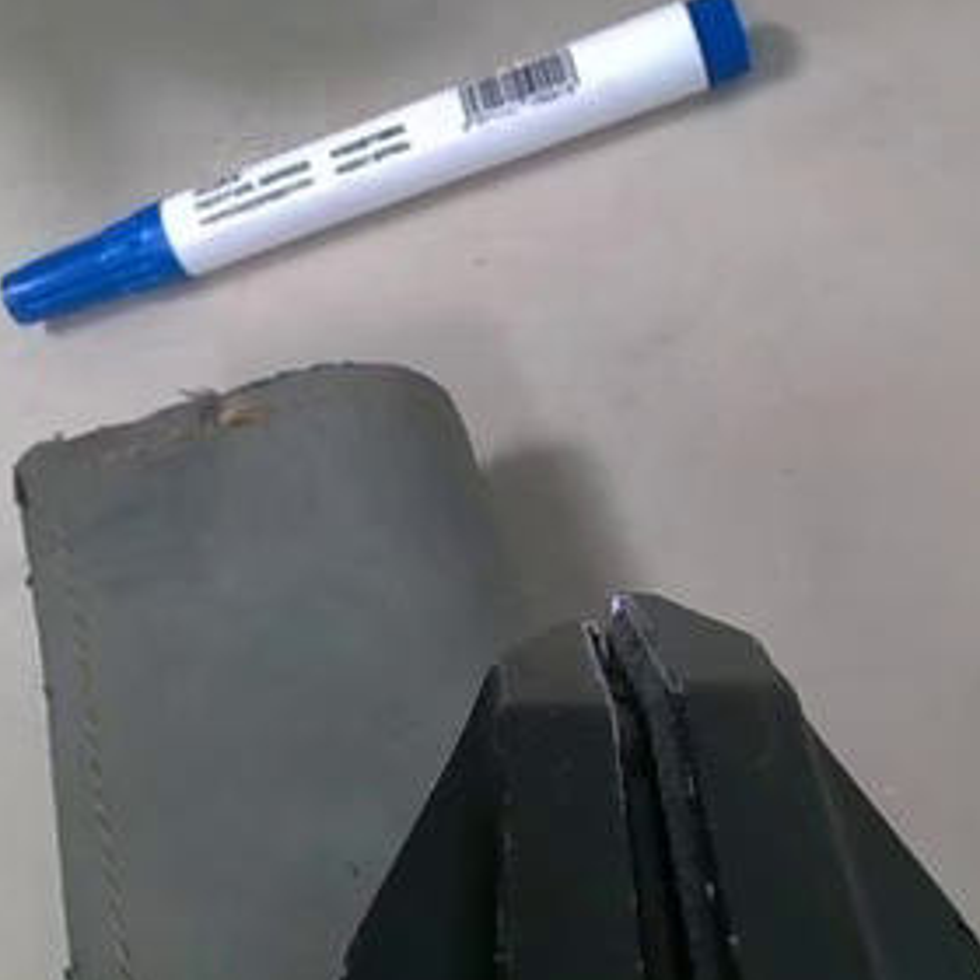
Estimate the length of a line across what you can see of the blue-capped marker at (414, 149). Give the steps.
True size ~ 12.3 cm
Edges: (5, 303), (742, 27)
Apparent size = sqrt((742 - 5)**2 + (303 - 27)**2) = 787 px
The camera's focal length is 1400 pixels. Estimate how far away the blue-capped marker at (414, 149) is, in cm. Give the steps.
Distance = focal length * true size / apparent size = 1400 * 12.3 / 787 = 21.9 cm
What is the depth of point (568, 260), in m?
0.206
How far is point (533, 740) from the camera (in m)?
0.076
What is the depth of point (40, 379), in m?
0.233
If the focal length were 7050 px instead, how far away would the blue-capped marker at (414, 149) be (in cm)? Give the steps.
Distance = focal length * true size / apparent size = 7050 * 12.3 / 787 = 110.2 cm
